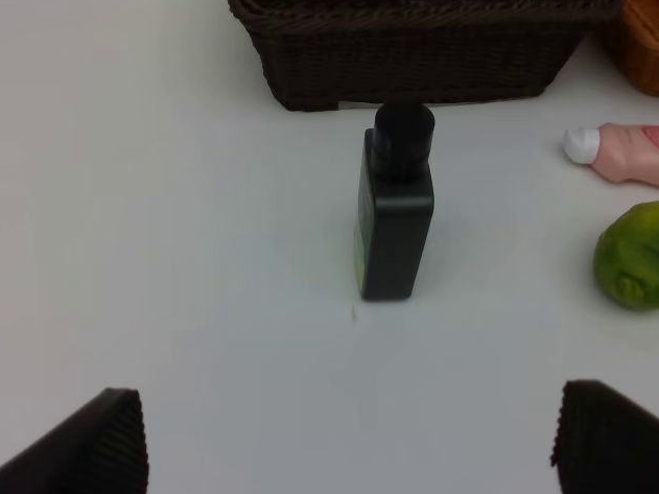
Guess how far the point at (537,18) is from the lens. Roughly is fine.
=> 0.44 meters or so.
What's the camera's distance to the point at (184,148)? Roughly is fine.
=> Roughly 0.49 meters.
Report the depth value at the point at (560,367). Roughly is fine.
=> Estimated at 0.39 meters.
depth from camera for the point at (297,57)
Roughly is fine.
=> I'd estimate 0.46 meters.
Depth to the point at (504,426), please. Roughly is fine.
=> 0.37 meters, roughly.
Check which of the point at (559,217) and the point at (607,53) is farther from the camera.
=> The point at (607,53) is further away.
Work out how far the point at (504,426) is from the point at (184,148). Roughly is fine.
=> Around 0.31 meters, point to point.
